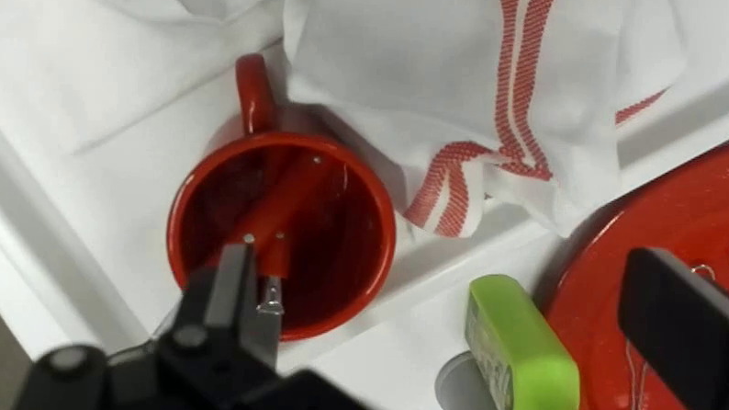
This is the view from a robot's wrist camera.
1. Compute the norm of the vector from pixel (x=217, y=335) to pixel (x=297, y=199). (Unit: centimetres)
17.3 cm
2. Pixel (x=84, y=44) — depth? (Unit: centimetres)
29.8 cm
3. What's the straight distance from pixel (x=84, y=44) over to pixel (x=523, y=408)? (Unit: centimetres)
25.4 cm
